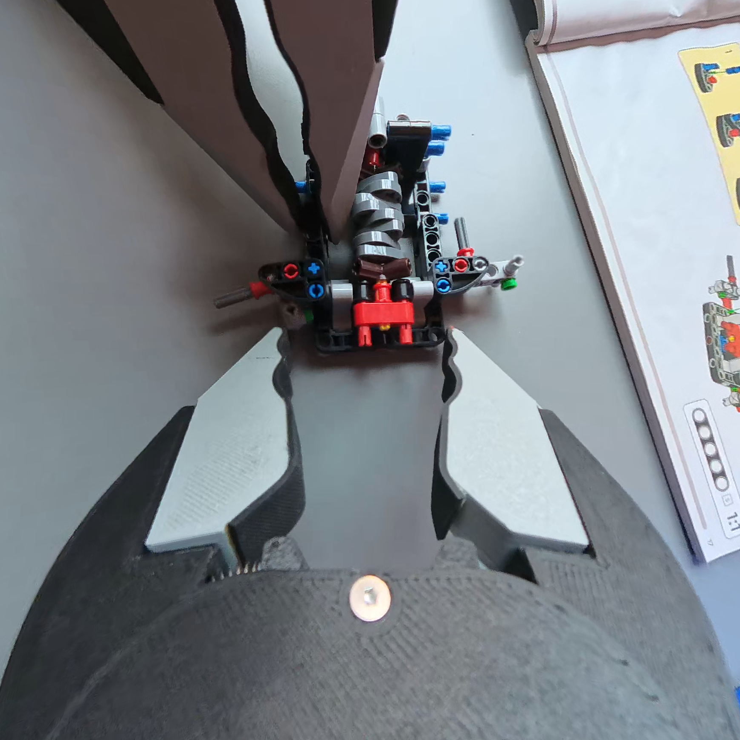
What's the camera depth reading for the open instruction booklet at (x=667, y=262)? around 17.1 cm
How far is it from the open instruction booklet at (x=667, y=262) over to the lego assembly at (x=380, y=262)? around 15.0 cm
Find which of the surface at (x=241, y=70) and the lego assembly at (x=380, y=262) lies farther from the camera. the lego assembly at (x=380, y=262)
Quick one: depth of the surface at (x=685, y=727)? around 4.2 cm
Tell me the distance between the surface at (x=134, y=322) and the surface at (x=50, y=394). around 4.3 cm
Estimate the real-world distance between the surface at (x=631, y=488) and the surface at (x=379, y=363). around 13.3 cm
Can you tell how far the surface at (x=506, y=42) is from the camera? around 17.7 cm
